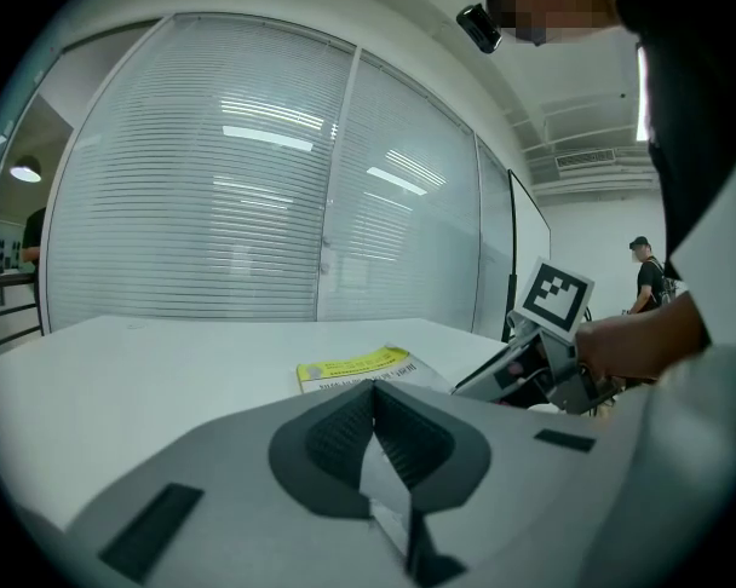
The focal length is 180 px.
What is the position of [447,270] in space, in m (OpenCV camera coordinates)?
(0.443, -0.131, 0.964)

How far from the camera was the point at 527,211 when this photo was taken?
0.887m

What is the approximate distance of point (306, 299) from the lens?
59.4cm

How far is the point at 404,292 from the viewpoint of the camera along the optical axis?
0.813 meters

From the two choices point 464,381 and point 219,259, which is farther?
point 219,259

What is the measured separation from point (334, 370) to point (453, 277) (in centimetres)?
95.0

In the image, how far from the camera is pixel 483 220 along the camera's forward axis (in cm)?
115.9

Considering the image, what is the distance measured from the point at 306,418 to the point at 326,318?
0.574 m

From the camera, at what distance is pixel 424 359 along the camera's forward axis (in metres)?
0.366

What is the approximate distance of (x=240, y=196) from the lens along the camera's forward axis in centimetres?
44.7

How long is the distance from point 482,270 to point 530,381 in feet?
4.135

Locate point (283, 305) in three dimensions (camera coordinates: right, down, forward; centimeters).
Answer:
(-27.1, 3.8, 55.8)

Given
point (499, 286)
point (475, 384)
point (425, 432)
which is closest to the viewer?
point (425, 432)

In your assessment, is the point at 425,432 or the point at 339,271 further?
the point at 339,271

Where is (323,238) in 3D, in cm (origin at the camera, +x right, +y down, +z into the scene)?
(-14.9, -18.5, 58.9)

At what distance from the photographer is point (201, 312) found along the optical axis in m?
0.427

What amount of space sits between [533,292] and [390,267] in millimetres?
626

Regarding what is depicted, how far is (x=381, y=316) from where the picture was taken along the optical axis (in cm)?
76.0

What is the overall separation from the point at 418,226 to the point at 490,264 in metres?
0.854

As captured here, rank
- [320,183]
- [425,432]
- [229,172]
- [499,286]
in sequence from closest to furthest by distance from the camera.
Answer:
[425,432] → [229,172] → [320,183] → [499,286]

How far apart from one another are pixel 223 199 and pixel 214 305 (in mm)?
319

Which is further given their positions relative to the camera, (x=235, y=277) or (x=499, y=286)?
(x=499, y=286)

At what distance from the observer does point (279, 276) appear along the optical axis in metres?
0.541
